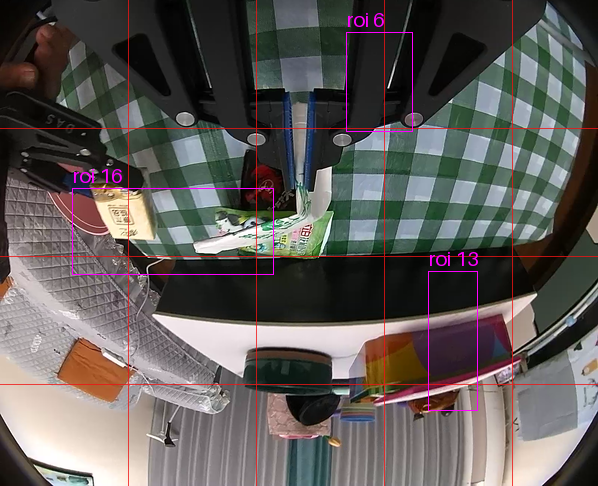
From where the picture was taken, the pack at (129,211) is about 15.8 cm away.
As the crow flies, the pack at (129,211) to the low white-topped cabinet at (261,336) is 21.2 cm.
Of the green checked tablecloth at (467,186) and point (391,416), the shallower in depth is the green checked tablecloth at (467,186).
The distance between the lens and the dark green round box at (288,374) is 27.8 cm.
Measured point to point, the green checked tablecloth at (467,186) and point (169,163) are 33.4 cm apart.
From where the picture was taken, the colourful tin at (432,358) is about 22.2 cm away.
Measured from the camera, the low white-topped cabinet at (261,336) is 27.5 cm away.
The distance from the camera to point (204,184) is 22.9 cm.
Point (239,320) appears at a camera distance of 25.2 cm.
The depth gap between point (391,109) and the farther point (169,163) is 14.7 cm.
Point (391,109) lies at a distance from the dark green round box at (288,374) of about 31.3 cm.
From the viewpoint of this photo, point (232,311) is 26.1 cm away.
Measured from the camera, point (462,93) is 13.5 cm away.
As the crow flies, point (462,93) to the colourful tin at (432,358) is 29.1 cm.
